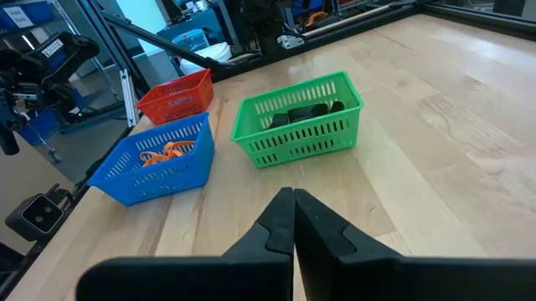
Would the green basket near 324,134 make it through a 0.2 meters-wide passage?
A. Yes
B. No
A
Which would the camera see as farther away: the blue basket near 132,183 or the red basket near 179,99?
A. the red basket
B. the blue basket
A
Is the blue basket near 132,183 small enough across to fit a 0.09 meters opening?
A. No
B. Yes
A
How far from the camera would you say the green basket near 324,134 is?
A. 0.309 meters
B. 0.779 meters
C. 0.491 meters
A
